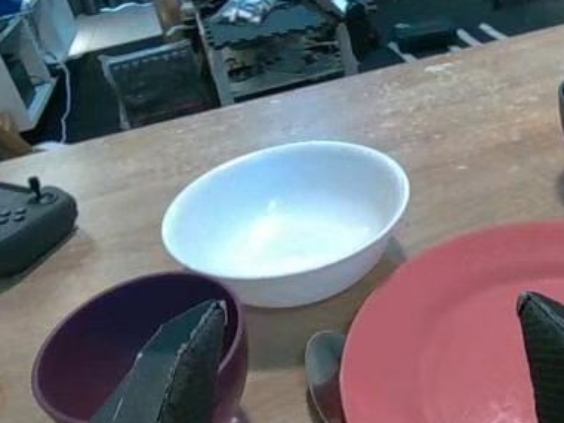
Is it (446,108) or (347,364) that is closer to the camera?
(347,364)

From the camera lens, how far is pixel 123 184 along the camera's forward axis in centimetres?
57.7

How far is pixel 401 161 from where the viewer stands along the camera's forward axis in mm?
507

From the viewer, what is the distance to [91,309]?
1.027 ft

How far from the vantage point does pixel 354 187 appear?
0.427 m

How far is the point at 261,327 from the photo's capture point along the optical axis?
36.4 centimetres

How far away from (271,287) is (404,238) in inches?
4.81

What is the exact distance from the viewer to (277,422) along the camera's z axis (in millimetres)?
303

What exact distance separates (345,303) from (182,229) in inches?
4.66

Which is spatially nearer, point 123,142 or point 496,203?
point 496,203

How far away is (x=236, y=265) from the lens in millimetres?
406

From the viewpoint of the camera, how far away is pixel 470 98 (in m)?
0.591

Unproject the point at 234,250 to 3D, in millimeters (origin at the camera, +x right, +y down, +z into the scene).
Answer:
(-32, 27, 419)

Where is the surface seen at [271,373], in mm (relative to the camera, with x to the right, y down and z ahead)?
(-5, 89, 332)

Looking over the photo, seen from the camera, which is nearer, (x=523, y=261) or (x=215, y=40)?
(x=523, y=261)

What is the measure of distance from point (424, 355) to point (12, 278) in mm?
328

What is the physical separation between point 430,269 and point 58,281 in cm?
27.6

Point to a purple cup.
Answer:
[126, 355]
